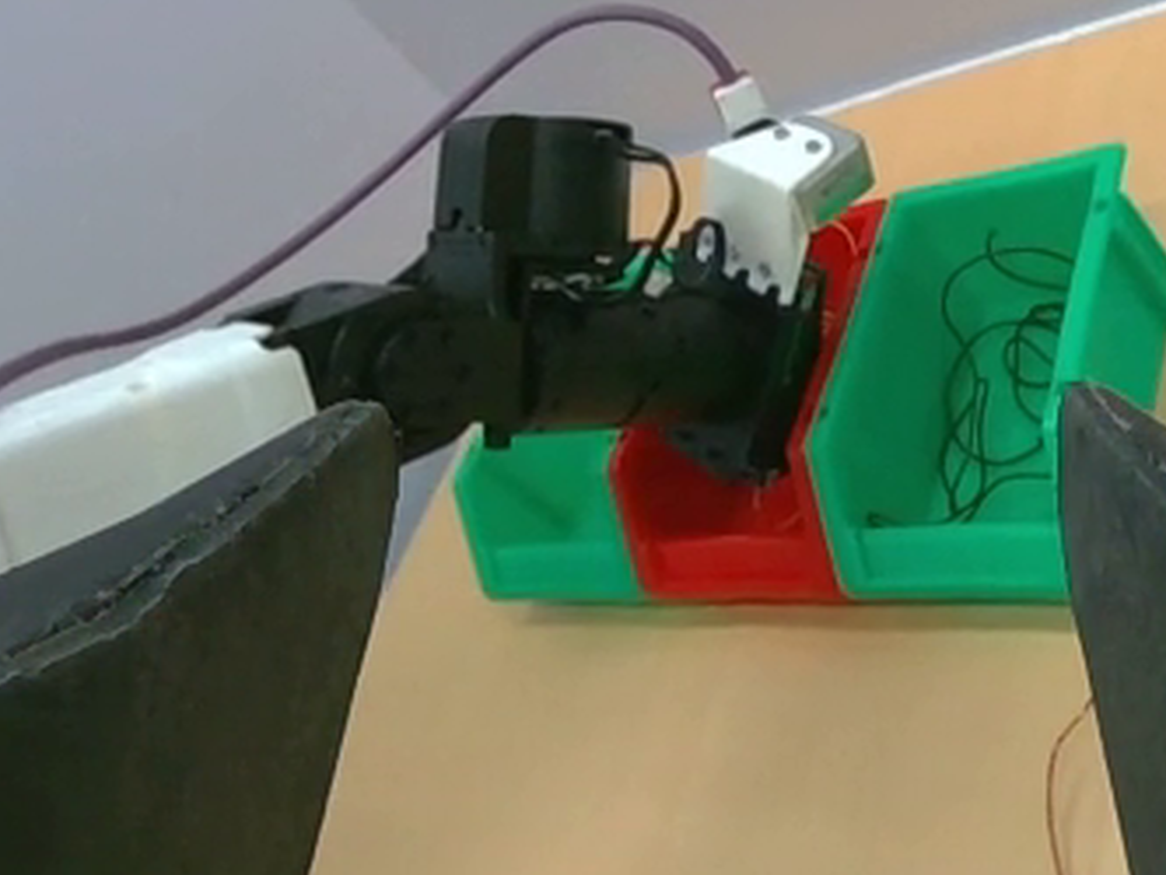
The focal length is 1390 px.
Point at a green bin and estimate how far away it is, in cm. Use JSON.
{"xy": [1024, 285], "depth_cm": 64.4}
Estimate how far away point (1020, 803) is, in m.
0.498
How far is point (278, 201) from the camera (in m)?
0.889
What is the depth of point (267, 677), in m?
0.112
